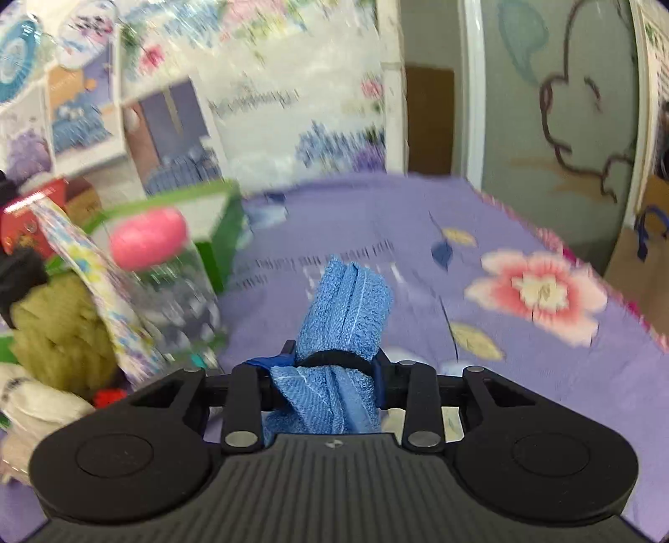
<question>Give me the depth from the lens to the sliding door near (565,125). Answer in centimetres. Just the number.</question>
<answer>56</answer>
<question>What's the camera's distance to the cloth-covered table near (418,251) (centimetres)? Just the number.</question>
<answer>37</answer>
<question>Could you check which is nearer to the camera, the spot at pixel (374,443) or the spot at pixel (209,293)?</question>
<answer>spot at pixel (374,443)</answer>
